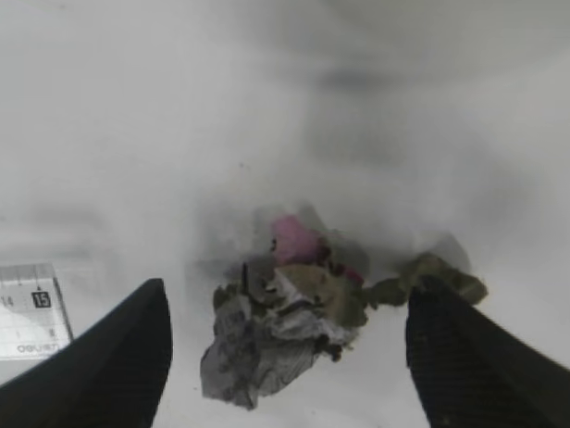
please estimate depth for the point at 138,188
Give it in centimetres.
12.4 centimetres
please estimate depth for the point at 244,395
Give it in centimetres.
12.0 centimetres
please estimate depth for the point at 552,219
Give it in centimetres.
11.8 centimetres
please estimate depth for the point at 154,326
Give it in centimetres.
10.6 centimetres
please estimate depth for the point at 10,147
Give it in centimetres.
12.2 centimetres
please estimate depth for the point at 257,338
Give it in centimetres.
12.1 centimetres
